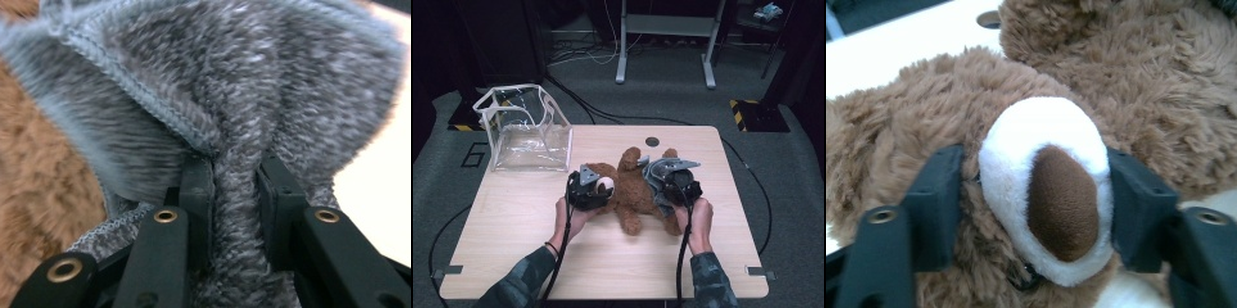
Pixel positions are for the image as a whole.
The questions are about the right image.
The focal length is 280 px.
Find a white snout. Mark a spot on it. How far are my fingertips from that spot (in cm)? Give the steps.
Where the fingertips would meet: pixel (1029, 173), depth ≈ 11.4 cm
White snout: pixel (1047, 187), depth ≈ 8.4 cm
Forward = object depth - fingertip depth = 8.4 - 11.4 = -3.0 cm
Right of the fingertips ≈ 0.3 cm
Down from the fingertips ≈ 0.2 cm
Straight-line distance = √(forward² + right² + down²) = √((-3.0)² + 0.3² + 0.2²) = 3.0 cm
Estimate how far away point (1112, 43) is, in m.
0.159
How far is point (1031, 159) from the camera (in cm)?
8.6
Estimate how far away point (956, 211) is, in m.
0.088
